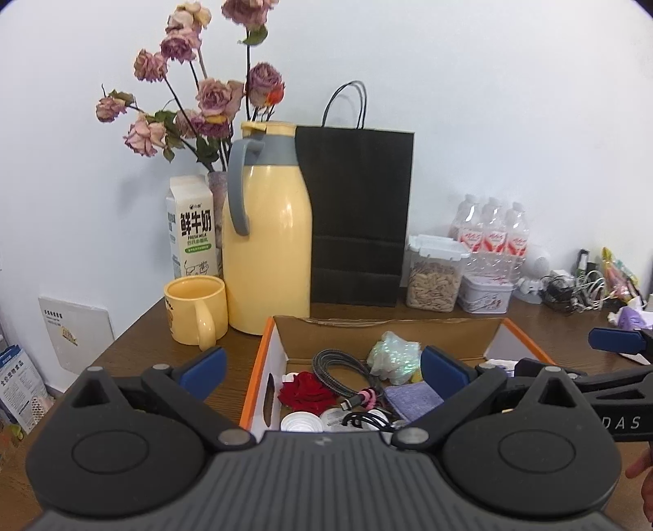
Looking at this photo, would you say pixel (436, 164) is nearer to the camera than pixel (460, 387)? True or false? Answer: false
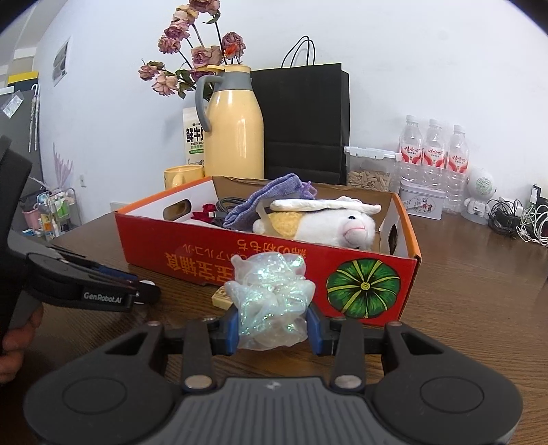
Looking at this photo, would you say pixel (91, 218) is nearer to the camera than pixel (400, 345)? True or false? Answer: false
